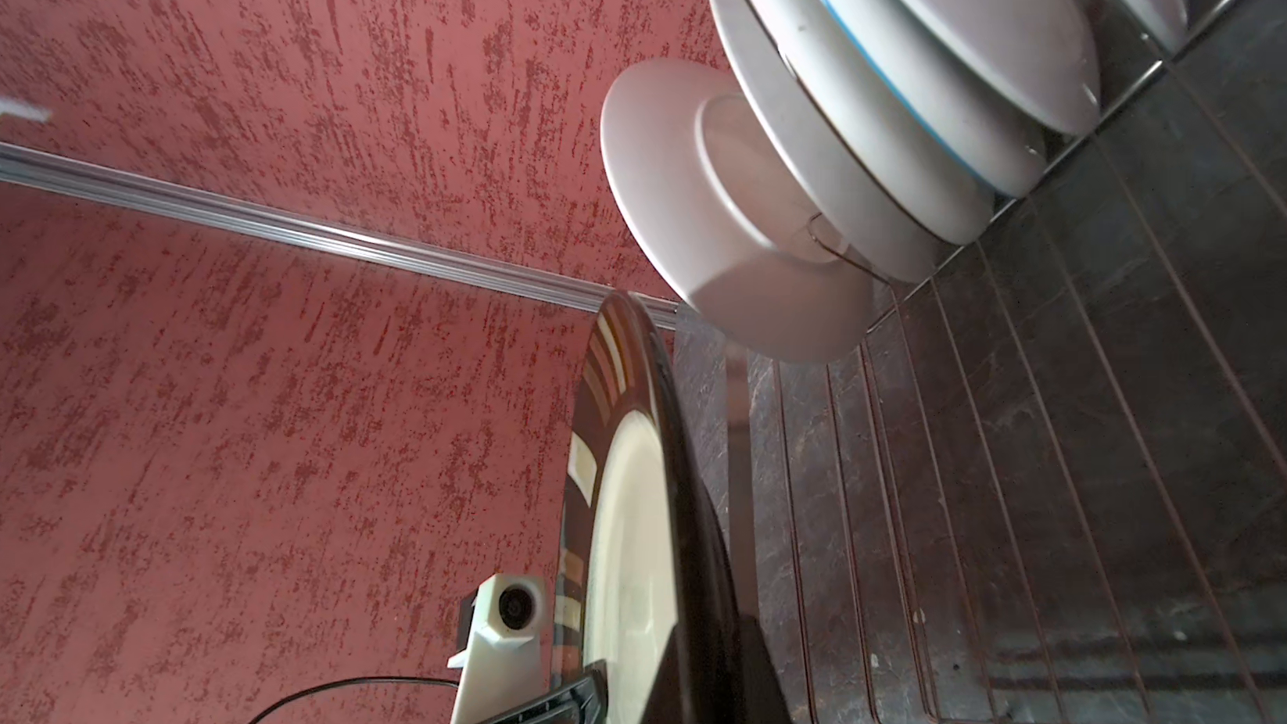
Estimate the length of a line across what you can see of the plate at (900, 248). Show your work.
Real span ≈ 14.2 cm
Edge pixels: (711, 7), (922, 278)
Span in the image = √((922 - 711)² + (278 - 7)²) = 343 px
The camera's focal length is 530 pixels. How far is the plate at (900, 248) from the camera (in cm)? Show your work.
Depth = focal length × real span / span in the image = 530 × 14.2 / 343 = 21.9 cm
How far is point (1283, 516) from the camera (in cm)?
15.9
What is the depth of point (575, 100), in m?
0.60
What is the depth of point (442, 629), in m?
0.67
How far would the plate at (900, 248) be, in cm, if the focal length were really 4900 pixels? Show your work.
Depth = focal length × real span / span in the image = 4900 × 14.2 / 343 = 202.9 cm
